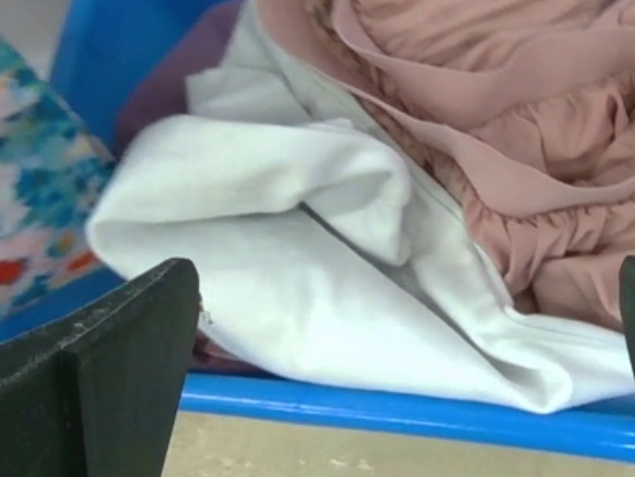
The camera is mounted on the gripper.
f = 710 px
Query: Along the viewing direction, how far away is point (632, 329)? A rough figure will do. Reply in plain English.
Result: The camera is 13 cm from point (632, 329).
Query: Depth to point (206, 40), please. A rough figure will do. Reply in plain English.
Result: Estimated at 47 cm.
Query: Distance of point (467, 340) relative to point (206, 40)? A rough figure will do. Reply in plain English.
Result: About 27 cm.
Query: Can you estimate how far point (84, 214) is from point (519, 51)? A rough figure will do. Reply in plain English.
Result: Straight line: 24 cm.
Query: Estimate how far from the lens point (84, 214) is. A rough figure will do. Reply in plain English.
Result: Depth: 39 cm.
